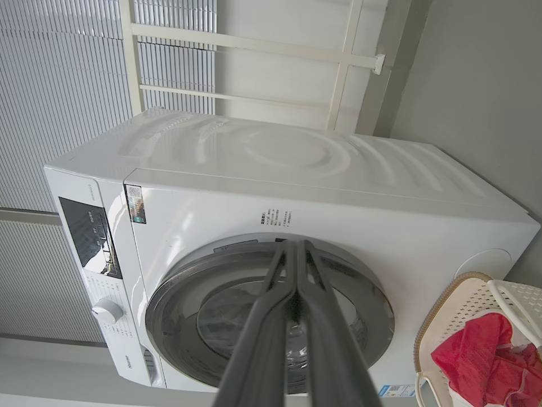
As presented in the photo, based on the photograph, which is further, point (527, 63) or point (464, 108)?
point (464, 108)

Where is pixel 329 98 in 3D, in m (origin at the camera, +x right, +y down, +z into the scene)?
(0.237, -0.426, 1.109)

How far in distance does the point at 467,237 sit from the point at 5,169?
1765 millimetres

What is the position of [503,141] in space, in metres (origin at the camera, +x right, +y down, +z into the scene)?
(0.480, -0.129, 0.537)

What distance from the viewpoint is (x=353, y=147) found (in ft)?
2.036

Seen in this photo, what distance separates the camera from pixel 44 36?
3.346 feet

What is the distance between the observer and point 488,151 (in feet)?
1.890

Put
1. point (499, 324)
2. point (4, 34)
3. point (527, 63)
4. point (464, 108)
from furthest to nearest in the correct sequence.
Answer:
1. point (4, 34)
2. point (464, 108)
3. point (527, 63)
4. point (499, 324)

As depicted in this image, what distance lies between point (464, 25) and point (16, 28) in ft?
4.894

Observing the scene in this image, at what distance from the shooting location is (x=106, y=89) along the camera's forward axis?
3.633 ft

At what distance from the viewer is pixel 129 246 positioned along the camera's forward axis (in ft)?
1.525

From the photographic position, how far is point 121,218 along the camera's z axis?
1.435ft

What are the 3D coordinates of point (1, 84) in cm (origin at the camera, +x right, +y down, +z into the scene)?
(-107.6, -47.4, 110.4)

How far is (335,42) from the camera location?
1.017 meters

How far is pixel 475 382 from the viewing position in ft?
1.211

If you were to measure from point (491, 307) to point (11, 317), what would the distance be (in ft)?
8.032

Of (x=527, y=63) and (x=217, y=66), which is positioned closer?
(x=527, y=63)

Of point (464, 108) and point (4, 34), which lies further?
point (4, 34)

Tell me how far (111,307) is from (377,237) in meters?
0.490

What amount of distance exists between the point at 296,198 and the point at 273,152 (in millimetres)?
175

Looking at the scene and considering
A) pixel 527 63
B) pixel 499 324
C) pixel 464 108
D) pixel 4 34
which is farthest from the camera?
pixel 4 34

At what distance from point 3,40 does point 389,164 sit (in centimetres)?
143.5

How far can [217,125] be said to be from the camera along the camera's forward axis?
0.655 metres
